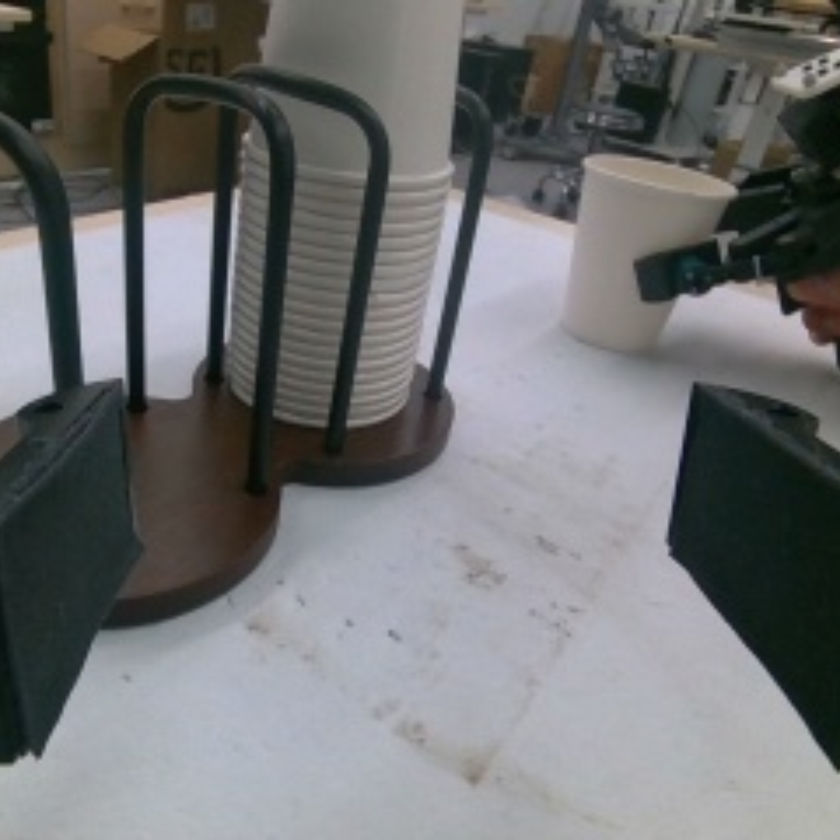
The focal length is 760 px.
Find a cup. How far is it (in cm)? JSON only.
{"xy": [652, 204], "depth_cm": 37.7}
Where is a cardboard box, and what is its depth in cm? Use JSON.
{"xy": [173, 36], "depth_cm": 244.5}
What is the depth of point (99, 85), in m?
2.777
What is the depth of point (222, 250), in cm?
28.1
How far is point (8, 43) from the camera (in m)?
2.511
